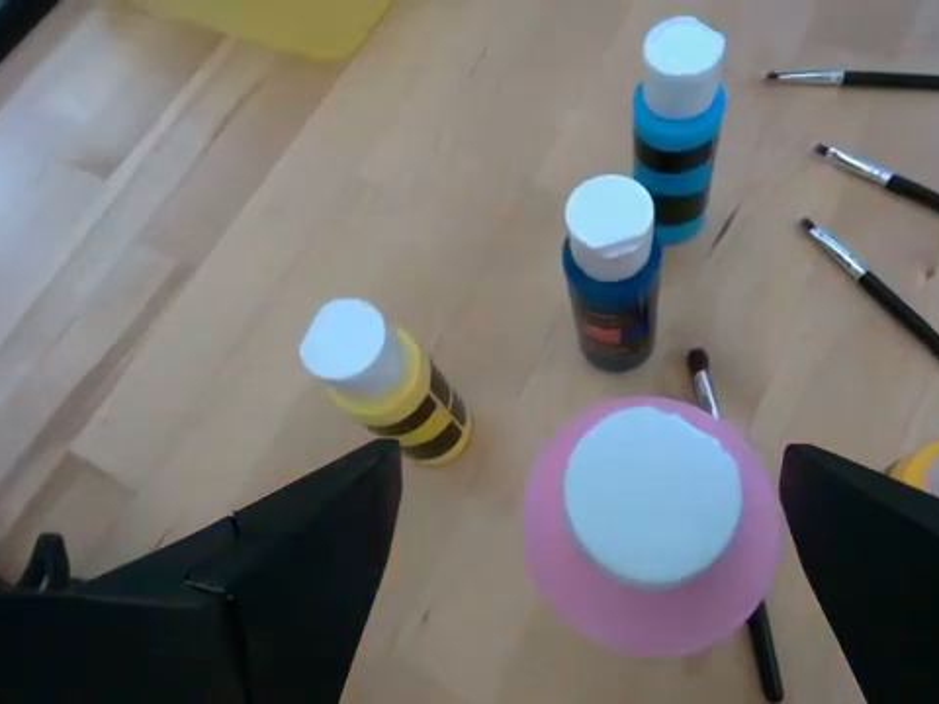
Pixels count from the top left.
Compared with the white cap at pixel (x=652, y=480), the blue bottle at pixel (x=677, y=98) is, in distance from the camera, farther.
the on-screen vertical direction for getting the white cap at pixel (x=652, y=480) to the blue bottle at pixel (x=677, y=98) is up
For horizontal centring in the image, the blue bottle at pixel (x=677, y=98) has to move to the left.
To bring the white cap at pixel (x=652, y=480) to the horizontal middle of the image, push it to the left.
